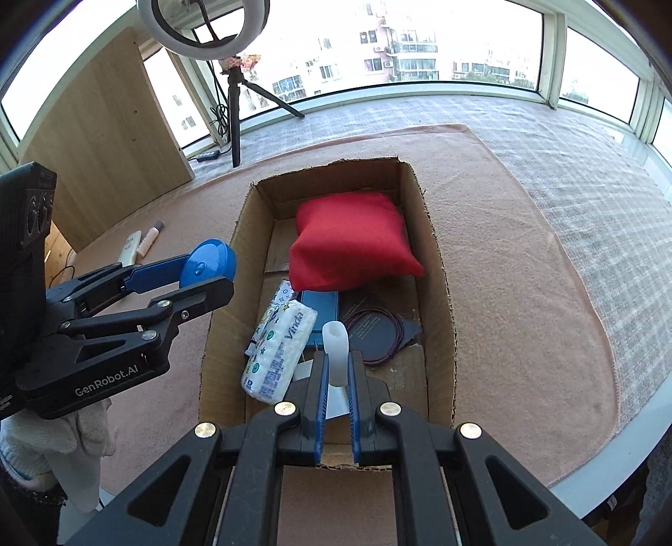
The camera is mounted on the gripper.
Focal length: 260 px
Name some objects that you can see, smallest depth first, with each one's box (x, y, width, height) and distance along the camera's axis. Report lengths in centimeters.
- white tube: [322, 321, 27, 66], 12.2 cm
- white tissue pack: [241, 300, 76, 104], 16.1 cm
- cardboard box: [200, 158, 256, 312], 19.1 cm
- red cloth pouch: [289, 192, 135, 99], 19.9 cm
- blue box: [300, 291, 39, 58], 23.0 cm

